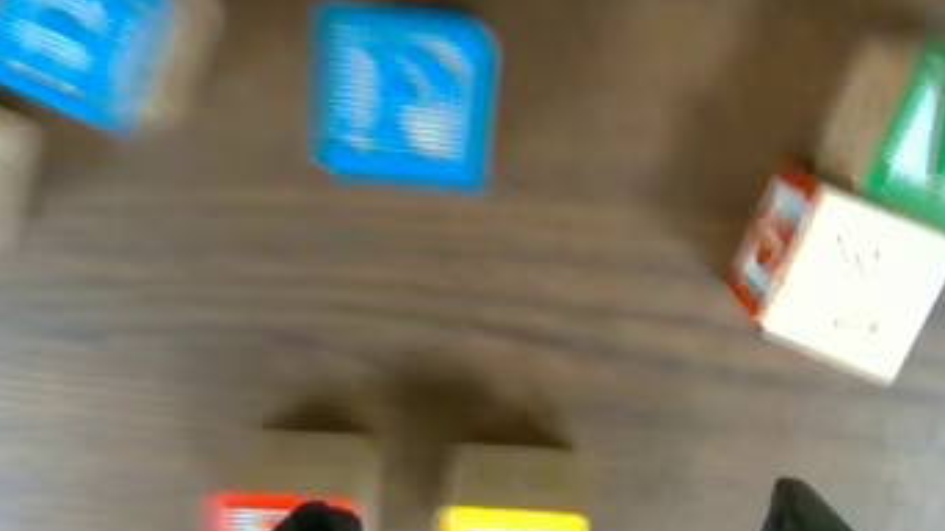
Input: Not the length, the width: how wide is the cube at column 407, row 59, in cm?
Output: 3.3 cm.
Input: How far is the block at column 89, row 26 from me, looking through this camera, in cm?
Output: 16.5 cm.
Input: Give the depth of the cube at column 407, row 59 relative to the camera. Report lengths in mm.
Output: 167 mm.
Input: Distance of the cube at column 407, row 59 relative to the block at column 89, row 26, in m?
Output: 0.059 m.
